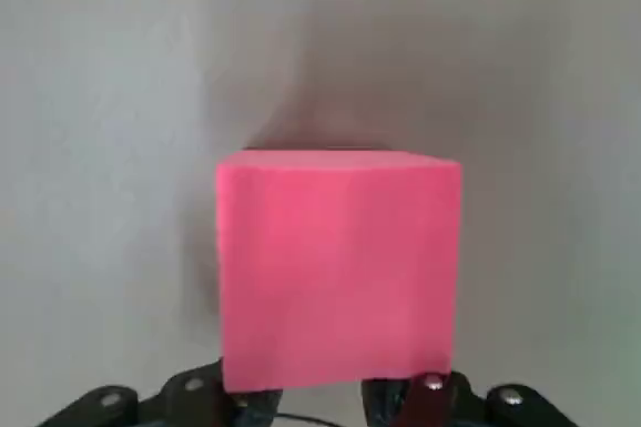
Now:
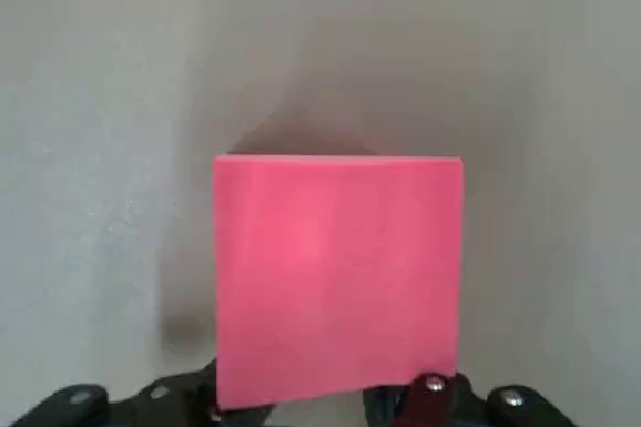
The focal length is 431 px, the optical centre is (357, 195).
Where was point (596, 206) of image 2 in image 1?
out of view
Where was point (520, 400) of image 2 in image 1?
on the gripper
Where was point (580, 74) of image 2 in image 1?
out of view
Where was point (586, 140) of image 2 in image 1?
out of view
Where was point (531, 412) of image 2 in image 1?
on the gripper
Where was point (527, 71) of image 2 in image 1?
out of view
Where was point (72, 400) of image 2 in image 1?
on the gripper
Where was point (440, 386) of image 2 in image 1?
on the gripper
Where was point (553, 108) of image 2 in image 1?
out of view
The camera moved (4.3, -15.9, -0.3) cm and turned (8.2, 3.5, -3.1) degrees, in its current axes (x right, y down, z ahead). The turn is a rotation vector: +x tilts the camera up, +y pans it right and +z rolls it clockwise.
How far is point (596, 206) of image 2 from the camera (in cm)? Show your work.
In image 1: out of view, so can't triangulate
Depth by eye ≈ 19.1 cm
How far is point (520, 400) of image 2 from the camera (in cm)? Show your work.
In image 1: it moves with the camera, so can't triangulate
Depth by eye ≈ 9.8 cm
